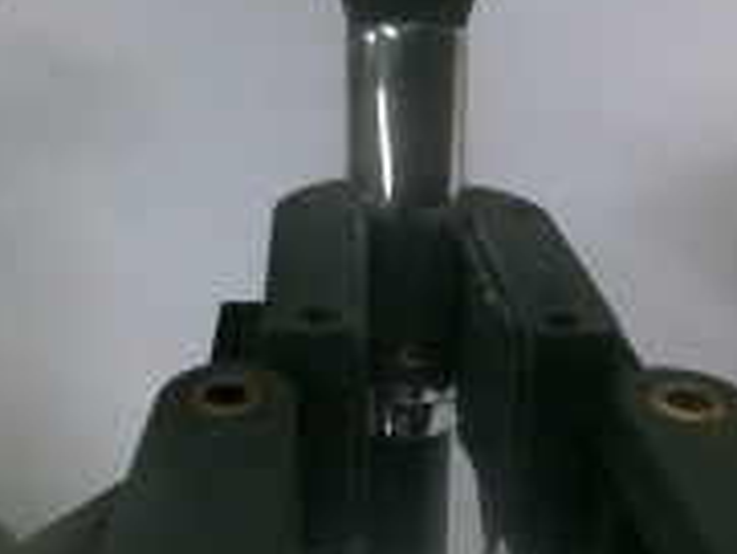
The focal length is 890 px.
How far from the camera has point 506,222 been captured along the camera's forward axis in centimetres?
9.5

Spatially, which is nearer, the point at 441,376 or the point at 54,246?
the point at 441,376

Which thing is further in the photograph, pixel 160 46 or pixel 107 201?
pixel 160 46

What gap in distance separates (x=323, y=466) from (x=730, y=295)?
0.195 metres

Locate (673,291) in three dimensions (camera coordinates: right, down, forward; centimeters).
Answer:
(8.3, 0.3, 24.8)

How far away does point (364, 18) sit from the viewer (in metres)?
0.087

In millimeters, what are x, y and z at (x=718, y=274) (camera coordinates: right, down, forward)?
(96, -1, 248)

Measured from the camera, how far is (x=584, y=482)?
0.080 metres

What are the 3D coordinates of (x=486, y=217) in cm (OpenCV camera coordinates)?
(1.3, -0.6, 9.5)

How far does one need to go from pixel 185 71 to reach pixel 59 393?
0.169 m

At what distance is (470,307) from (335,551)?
2.8cm

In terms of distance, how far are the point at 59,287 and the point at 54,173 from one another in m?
0.068

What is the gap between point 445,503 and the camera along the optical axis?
0.101m

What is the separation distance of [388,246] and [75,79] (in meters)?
0.343

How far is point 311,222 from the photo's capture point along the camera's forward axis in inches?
3.69

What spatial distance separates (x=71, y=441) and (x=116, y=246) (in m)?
0.080

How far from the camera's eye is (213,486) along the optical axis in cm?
6.1

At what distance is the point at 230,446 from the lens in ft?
0.215

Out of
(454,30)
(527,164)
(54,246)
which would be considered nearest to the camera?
(454,30)

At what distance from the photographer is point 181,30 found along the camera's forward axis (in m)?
0.406

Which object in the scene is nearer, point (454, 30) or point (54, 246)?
point (454, 30)

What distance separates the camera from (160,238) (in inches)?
12.11

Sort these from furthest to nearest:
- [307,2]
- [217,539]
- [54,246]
[307,2] > [54,246] > [217,539]
